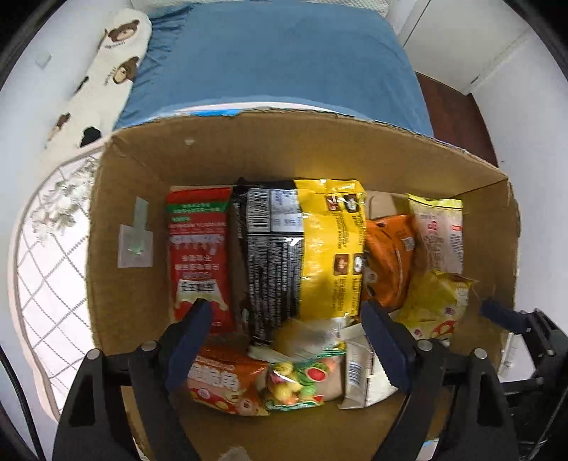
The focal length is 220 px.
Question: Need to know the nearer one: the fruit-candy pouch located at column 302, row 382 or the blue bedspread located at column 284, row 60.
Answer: The fruit-candy pouch

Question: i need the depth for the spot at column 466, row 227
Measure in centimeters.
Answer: 18.8cm

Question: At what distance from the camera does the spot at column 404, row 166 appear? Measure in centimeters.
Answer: 14.5cm

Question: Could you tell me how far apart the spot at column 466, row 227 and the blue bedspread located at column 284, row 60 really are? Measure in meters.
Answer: 0.766m

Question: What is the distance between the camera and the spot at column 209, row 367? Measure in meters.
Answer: 0.144m

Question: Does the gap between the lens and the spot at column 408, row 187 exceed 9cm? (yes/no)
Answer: Yes

